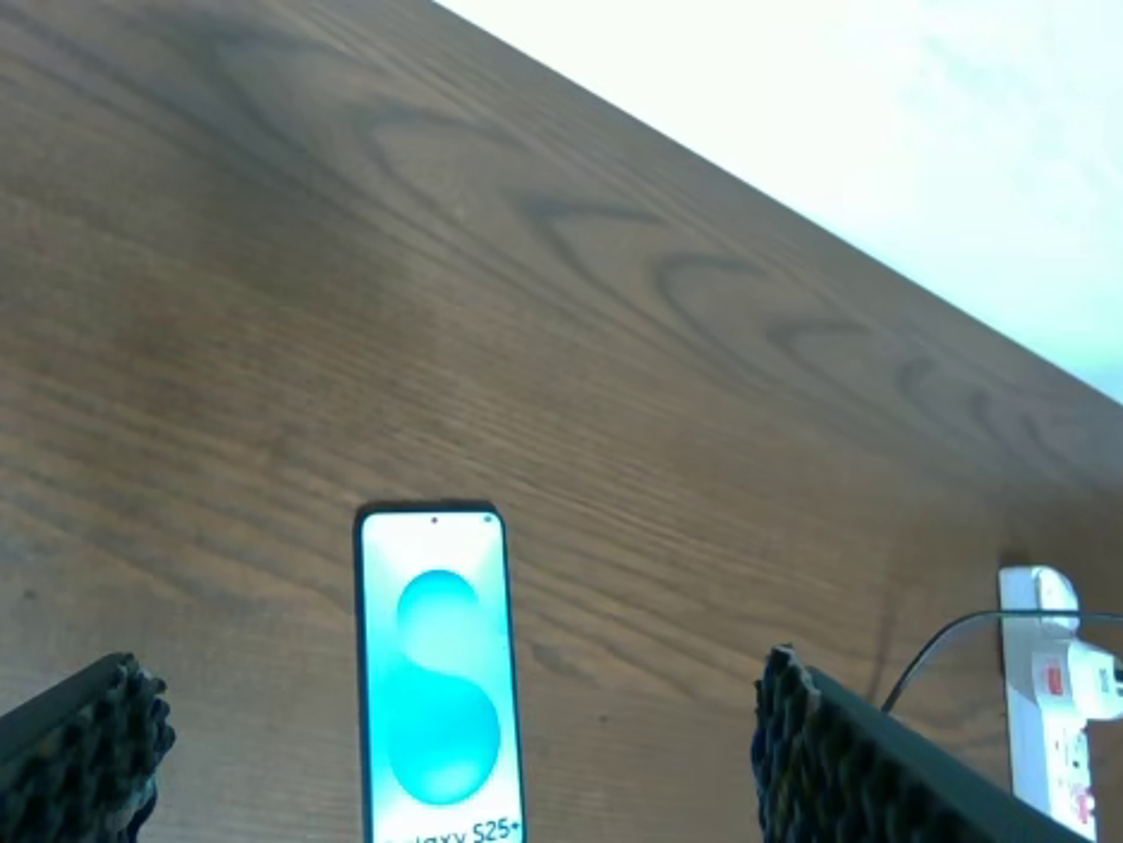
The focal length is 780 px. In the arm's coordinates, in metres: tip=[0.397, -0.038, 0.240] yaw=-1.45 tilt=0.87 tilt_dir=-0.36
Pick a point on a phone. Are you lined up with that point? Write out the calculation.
Phone: pixel (429, 547)
Going straight down, the gripper lands at: (158, 674)
Offset right in the picture ≈ 0.110 m
Offset up in the picture ≈ 0.057 m
Picture right, in the arm's axes = (cos(yaw), sin(yaw)) = (cos(-1.45), sin(-1.45)) = (0.121, -0.993)
Picture up, in the arm's axes = (-sin(yaw), cos(yaw)) = (0.993, 0.121)
Move = offset right × picture right + offset up × picture up = 0.110 × (0.121, -0.993) + 0.057 × (0.993, 0.121) = (0.070, -0.102) m
Target = tip + move = (0.397, -0.038) + (0.070, -0.102) = (0.467, -0.140) m
Length of the move = √(0.070² + (-0.102)²) = 0.124 m
Lined up (within 0.02 m)? 0.124 ≥ 0.02, so no
